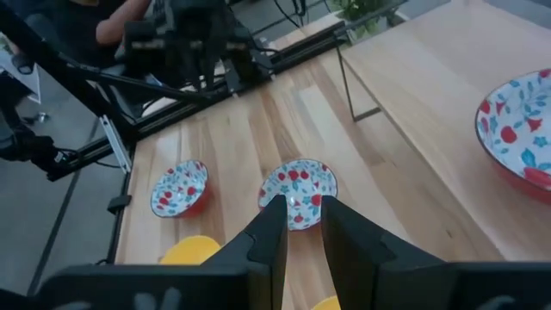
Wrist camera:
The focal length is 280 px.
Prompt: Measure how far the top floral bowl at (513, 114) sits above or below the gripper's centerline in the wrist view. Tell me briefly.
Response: 8 millimetres up in the tool frame.

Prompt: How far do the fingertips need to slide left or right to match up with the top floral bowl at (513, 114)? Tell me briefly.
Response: About 184 millimetres right.

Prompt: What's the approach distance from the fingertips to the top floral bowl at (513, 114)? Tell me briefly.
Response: 129 millimetres from the fingertips.

